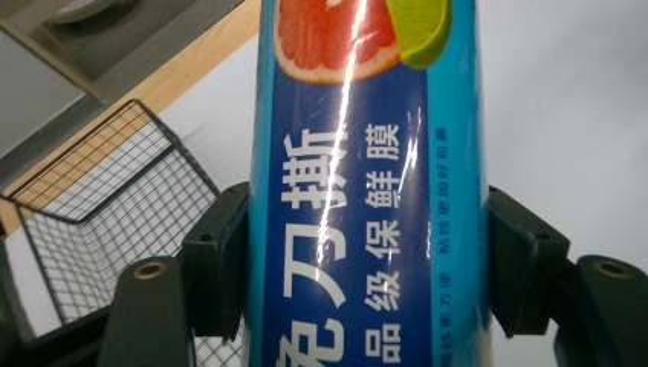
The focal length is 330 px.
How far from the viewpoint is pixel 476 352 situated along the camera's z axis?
6.5 centimetres

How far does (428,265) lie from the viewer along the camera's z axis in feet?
0.206

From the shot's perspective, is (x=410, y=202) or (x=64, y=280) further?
(x=64, y=280)

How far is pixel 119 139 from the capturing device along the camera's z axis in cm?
40.7

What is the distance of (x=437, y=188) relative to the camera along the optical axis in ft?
0.215

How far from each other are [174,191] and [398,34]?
13.55 inches

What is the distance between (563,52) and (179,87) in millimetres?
445

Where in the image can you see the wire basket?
(98, 222)

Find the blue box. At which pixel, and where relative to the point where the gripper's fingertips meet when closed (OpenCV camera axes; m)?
[367, 199], offset (-0.001, -0.004, -0.048)

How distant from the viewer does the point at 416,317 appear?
61 millimetres

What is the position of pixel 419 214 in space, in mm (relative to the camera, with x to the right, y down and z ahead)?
(18, 6, 64)

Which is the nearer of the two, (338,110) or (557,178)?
(338,110)

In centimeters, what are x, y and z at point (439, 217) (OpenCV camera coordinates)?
(2.2, 0.7, 6.5)

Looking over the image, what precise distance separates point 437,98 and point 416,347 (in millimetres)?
48

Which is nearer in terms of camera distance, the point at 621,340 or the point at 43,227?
the point at 621,340

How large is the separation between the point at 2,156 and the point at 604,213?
176.7 centimetres

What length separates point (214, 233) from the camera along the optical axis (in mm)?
71

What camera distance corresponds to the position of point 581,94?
1.033 ft

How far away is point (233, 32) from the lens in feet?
1.525
